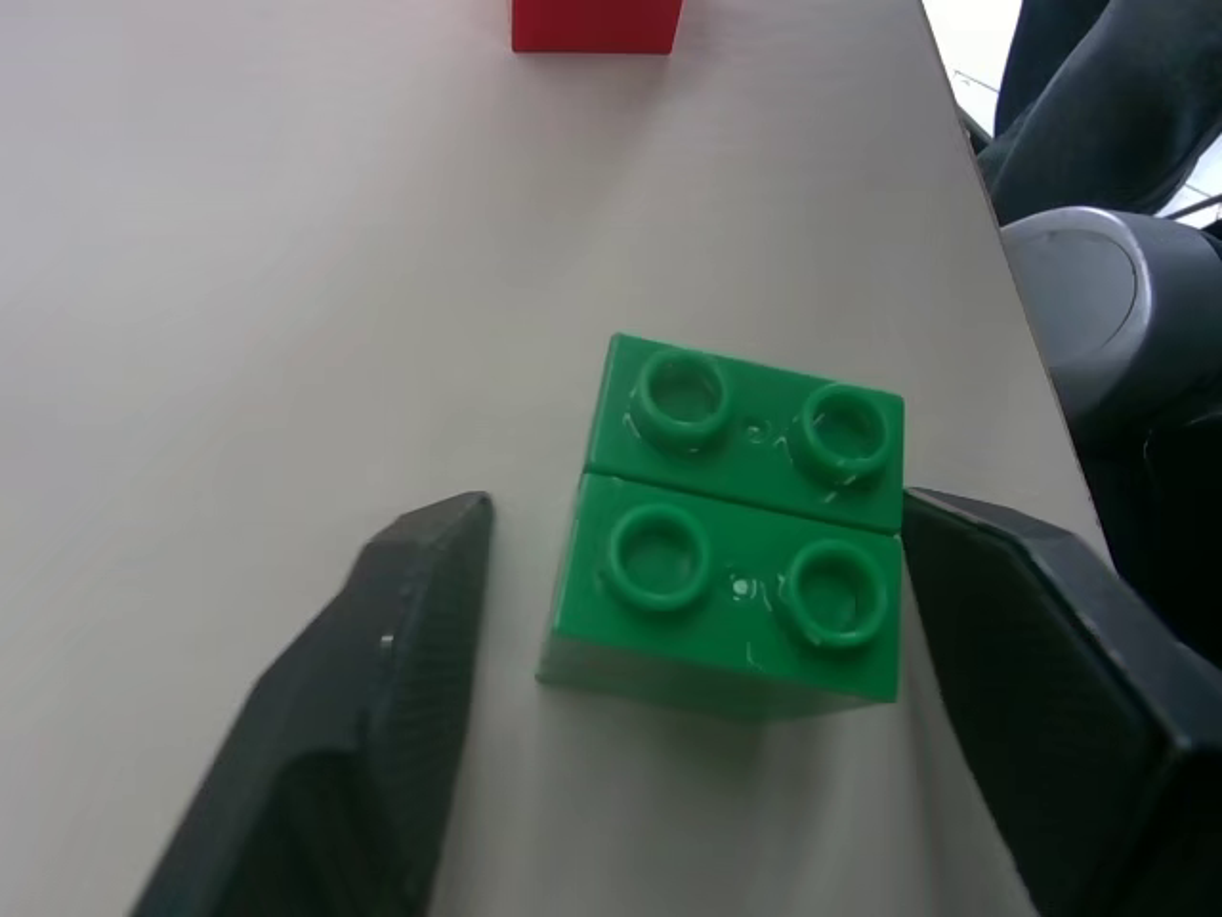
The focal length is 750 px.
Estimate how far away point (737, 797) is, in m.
0.092
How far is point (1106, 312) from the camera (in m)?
0.264
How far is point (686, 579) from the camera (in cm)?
7.6
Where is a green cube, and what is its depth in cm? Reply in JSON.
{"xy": [736, 558], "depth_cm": 7.9}
